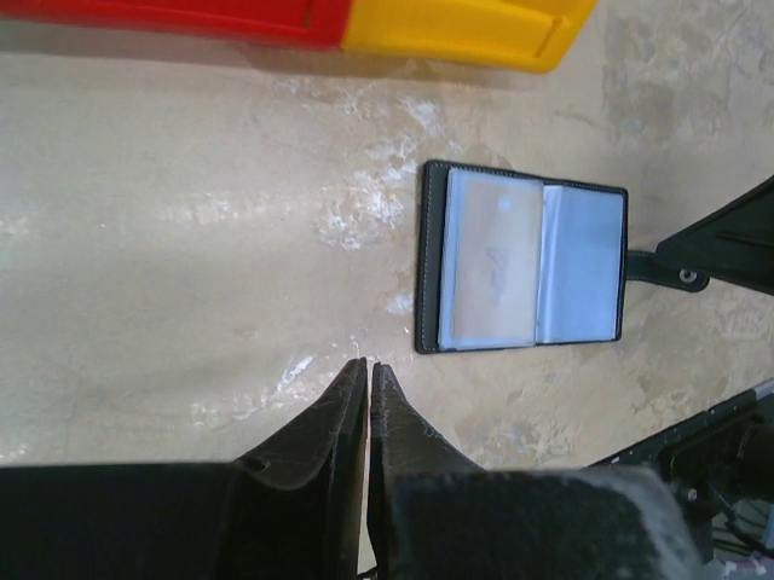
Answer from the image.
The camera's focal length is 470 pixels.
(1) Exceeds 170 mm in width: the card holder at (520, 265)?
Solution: no
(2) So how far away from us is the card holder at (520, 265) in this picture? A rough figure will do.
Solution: 274 mm
